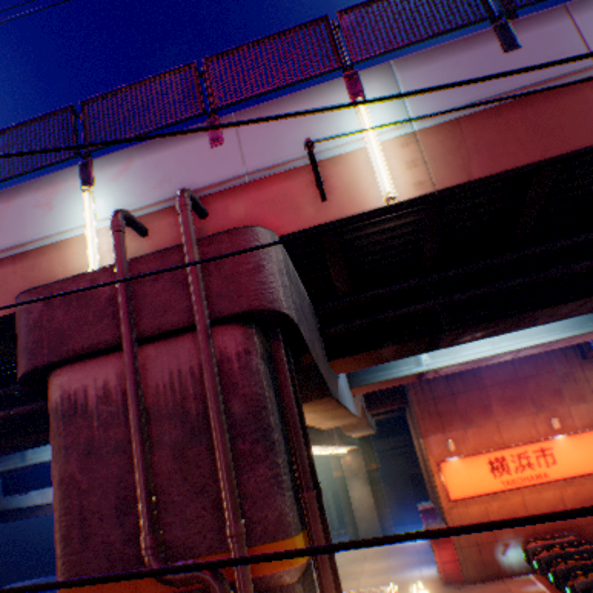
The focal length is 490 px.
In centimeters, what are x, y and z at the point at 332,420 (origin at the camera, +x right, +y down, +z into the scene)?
(109, 384, 1536)

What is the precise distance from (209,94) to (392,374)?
10171 millimetres

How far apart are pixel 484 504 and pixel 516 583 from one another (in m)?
2.93

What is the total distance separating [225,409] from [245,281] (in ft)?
5.73

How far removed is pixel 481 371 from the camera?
22451mm

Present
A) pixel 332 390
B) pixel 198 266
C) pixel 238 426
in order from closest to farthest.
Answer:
pixel 238 426, pixel 198 266, pixel 332 390

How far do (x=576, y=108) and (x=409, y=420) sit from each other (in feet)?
80.6

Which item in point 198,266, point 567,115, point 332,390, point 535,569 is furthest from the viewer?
point 535,569

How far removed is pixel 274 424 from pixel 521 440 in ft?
60.3

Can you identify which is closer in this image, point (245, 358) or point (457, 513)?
point (245, 358)

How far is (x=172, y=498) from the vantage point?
245 inches

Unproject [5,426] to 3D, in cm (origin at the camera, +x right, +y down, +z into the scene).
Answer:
(-704, 312, 1158)

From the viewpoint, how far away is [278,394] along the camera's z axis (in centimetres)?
719

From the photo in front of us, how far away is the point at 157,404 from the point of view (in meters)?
6.63

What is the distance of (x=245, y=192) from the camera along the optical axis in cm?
819

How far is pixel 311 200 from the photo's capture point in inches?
312

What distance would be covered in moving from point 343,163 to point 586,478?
19227 mm

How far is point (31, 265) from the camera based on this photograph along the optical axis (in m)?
8.59

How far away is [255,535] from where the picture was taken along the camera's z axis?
19.5 ft

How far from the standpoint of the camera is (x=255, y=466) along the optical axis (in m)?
6.19

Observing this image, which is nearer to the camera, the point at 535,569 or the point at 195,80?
the point at 195,80

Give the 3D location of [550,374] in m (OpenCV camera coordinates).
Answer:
(11.03, 3.38, 21.90)

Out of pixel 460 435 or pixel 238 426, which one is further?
pixel 460 435
